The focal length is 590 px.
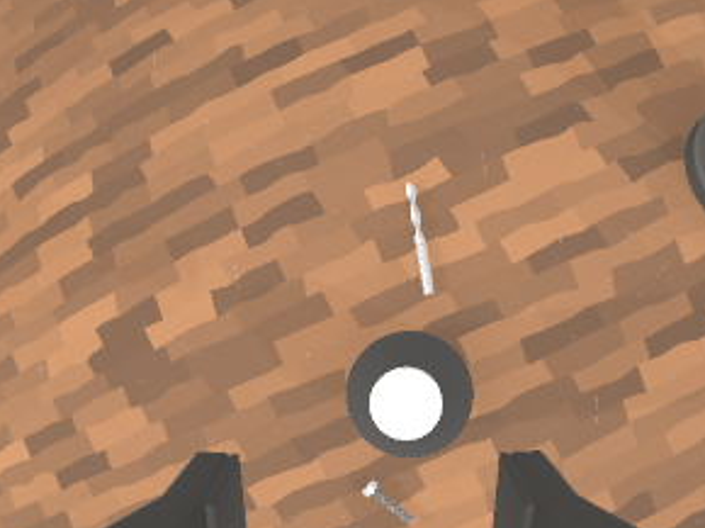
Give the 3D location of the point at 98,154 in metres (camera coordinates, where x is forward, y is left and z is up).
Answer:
(0.418, 0.192, 0.087)

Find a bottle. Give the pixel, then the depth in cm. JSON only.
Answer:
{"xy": [409, 395], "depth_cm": 23.6}

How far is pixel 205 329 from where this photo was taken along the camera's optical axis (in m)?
0.389

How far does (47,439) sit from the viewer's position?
0.397 metres

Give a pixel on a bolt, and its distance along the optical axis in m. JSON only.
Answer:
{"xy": [387, 502], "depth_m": 0.351}

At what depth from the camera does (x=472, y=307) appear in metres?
0.367

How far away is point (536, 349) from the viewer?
1.175 feet

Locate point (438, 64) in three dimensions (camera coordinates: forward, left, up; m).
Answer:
(0.390, -0.058, 0.138)

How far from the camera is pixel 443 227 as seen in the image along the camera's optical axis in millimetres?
376

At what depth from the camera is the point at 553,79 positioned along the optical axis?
14.91 inches

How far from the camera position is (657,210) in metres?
0.358

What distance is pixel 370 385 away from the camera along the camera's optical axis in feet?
0.853
